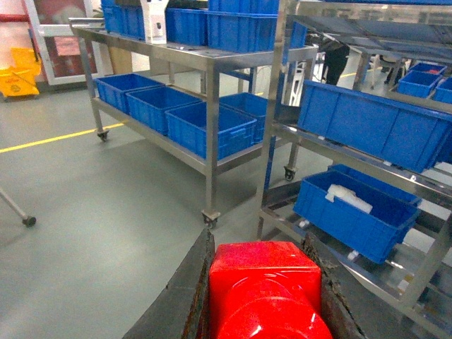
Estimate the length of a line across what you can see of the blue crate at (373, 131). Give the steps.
Actual size ≈ 17.5 cm
Opposite edges: (368, 153), (382, 97)
Size in the image = √((382 - 368)² + (153 - 97)²) = 58 px
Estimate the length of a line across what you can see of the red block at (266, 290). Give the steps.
Actual size ≈ 2.9 cm
Opposite edges: (210, 290), (320, 290)
Size in the image = 320 - 210 = 110 px
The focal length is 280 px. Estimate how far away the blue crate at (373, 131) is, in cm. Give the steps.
Distance = focal length · actual size / size in the image = 280 · 17.5 / 58 = 84.5 cm
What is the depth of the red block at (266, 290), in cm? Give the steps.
Distance = focal length · actual size / size in the image = 280 · 2.9 / 110 = 7.4 cm
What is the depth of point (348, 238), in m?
1.133
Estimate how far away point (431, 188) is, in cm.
75.3
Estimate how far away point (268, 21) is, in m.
1.288
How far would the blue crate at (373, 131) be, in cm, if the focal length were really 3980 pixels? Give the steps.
Distance = focal length · actual size / size in the image = 3980 · 17.5 / 58 = 1200.9 cm
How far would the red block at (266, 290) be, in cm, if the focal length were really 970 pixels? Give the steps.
Distance = focal length · actual size / size in the image = 970 · 2.9 / 110 = 25.6 cm
